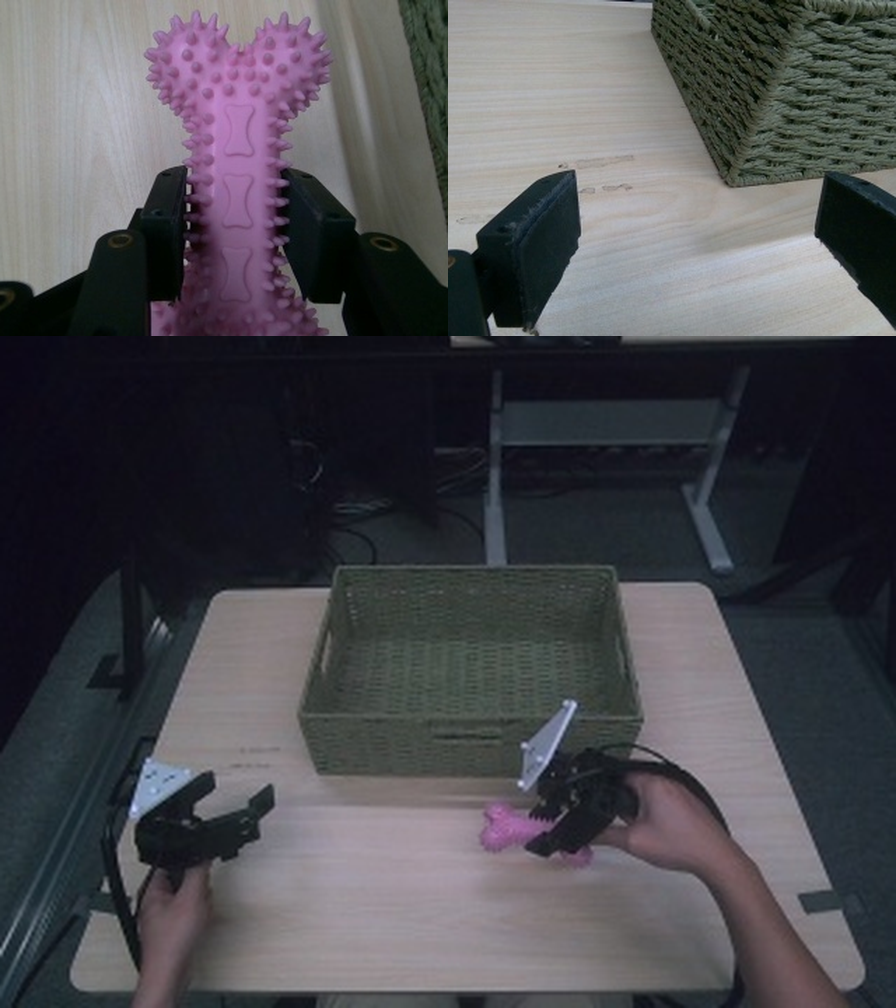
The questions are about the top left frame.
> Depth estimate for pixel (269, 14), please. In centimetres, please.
17.4
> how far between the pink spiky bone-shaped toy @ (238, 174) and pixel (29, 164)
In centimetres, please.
14.7
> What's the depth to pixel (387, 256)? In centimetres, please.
6.3
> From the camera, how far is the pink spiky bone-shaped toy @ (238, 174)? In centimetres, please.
7.6
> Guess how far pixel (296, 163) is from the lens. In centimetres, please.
16.5
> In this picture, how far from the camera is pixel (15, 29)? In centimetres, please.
17.7
